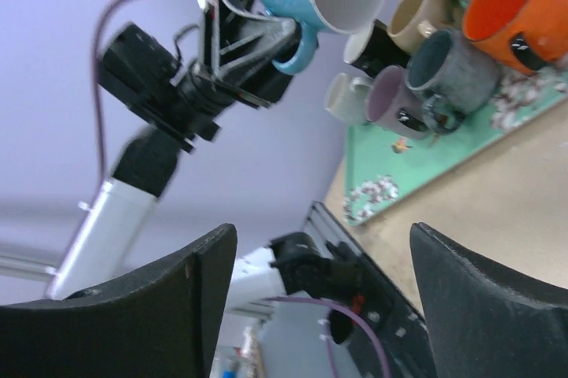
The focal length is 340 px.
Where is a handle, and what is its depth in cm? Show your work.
Position in the image: (525, 55)
Opposite edges: (512, 37), (540, 69)
Size in pixels = √((540 - 512)² + (69 - 37)²) = 43 px
Actual size ≈ 4.2 cm
Depth = focal length · actual size / size in pixels = 340 · 4.2 / 43 = 33.2 cm
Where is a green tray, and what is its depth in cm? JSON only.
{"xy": [395, 163], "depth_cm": 57.1}
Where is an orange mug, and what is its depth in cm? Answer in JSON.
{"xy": [525, 31], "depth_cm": 32.2}
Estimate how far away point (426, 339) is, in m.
0.405
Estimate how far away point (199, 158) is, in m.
0.703
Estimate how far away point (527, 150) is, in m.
0.365
